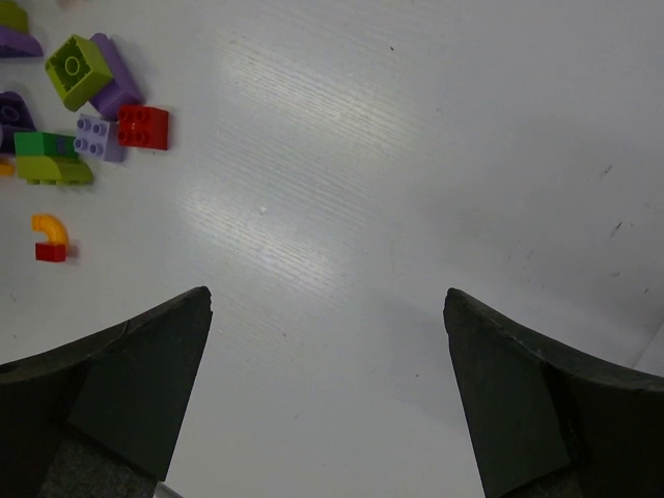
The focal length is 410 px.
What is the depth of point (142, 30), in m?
0.324
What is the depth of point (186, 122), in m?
0.323
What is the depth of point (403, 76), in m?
0.274
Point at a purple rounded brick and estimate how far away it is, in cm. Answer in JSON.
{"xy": [120, 92], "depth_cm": 31.3}
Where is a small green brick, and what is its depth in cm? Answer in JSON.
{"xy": [31, 142], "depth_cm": 33.0}
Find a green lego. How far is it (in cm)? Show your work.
Position in the image: (77, 70)
Opposite edges: (55, 88), (100, 52)
Size in the image = √((100 - 55)² + (88 - 52)²) = 58 px
Real size ≈ 4.3 cm
Distance = focal length × real size / size in the image = 410 × 4.3 / 58 = 30.4 cm
